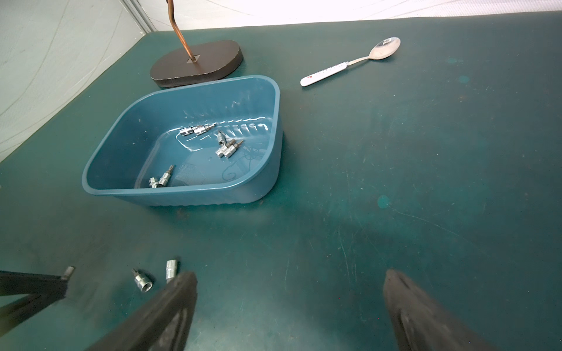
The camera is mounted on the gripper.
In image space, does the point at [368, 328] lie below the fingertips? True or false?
true
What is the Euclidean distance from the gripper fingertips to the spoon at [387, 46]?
410 mm
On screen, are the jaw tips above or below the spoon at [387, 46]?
below
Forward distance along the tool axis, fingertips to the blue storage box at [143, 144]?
242 mm
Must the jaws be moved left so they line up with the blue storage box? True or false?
true
